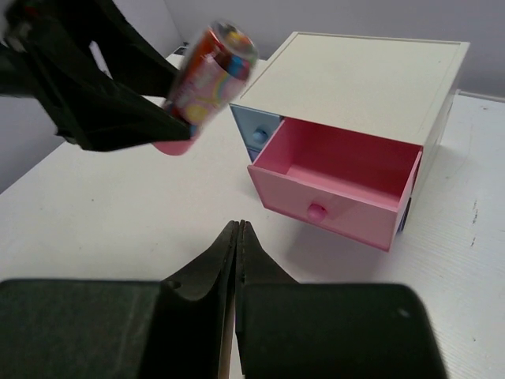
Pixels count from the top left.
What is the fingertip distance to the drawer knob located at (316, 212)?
Around 17.1 cm to the drawer knob located at (316, 212).
